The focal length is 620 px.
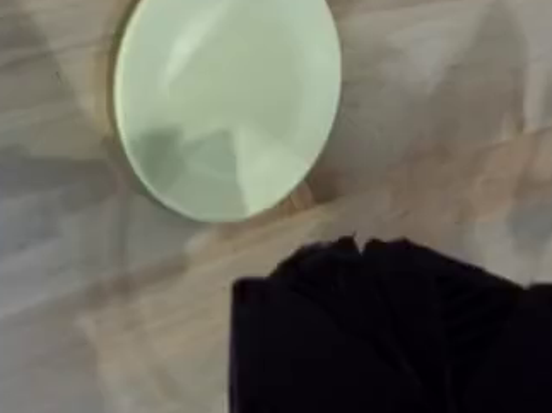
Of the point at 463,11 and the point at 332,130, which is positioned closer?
the point at 332,130

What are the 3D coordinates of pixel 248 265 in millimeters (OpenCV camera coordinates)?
(-14, 29, 304)

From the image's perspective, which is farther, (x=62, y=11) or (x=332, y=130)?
(x=332, y=130)

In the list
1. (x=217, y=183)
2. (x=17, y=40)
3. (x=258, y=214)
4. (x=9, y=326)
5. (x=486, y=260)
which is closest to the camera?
(x=17, y=40)

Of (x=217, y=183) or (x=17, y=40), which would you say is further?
(x=217, y=183)

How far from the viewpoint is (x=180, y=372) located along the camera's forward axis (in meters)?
0.29

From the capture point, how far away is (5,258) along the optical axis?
0.744 ft

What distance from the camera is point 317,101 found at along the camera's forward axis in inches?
11.59

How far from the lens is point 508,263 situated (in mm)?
458

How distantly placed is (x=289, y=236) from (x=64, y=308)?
0.12 metres

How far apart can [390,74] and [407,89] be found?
1.7cm

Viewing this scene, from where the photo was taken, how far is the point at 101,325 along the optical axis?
0.26 metres

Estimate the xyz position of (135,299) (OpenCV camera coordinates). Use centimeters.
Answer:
(-6.2, 4.1, 26.8)

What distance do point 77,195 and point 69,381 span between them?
0.268 feet

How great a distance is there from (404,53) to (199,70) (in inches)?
5.01

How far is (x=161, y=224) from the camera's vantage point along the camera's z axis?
0.27 m

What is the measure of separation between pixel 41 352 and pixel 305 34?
6.98 inches

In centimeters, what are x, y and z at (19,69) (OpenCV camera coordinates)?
(-9.1, -4.9, 21.3)

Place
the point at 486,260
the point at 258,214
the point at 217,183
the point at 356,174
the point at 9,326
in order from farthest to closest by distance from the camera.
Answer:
the point at 486,260 → the point at 356,174 → the point at 258,214 → the point at 217,183 → the point at 9,326

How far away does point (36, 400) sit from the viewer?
0.821 feet

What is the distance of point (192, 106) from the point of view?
258 mm

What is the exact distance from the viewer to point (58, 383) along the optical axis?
0.26 metres
